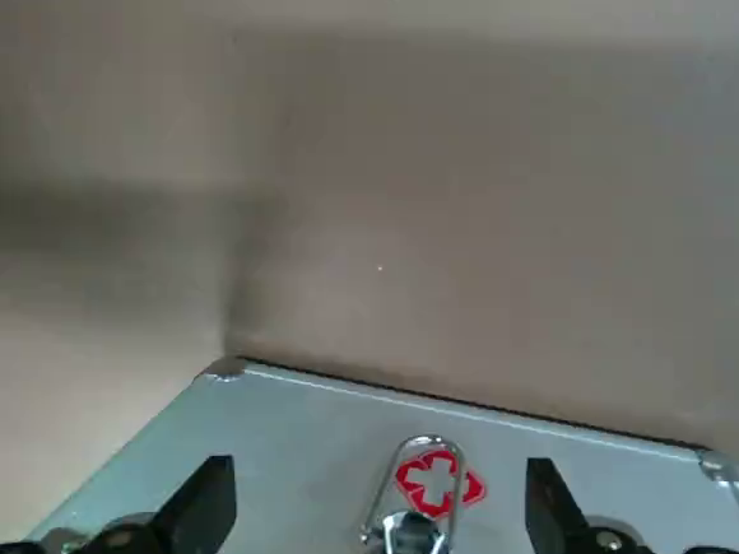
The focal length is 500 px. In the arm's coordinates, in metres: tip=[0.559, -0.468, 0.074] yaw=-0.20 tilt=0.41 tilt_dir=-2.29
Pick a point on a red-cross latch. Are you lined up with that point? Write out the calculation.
Red-cross latch: at (431, 482)
Spot straight below the gripper: (430, 340)
Gap right in the picture ≈ 0.011 m
Gap up in the picture ≈ -0.026 m
Picture right, in the arm's axes = (cos(yaw), sin(yaw)) = (cos(-0.20), sin(-0.20)) = (0.980, -0.199)
Picture up, in the arm's axes = (-sin(yaw), cos(yaw)) = (0.199, 0.980)
Move = gap right × picture right + gap up × picture up = 0.011 × (0.980, -0.199) + (-0.026) × (0.199, 0.980) = (0.006, -0.028) m
Target = tip + move = (0.559, -0.468) + (0.006, -0.028) = (0.565, -0.496) m
Length of the move = √(0.006² + (-0.028)²) = 0.029 m
Lined up (within 0.02 m)? 0.029 ≥ 0.02, so no
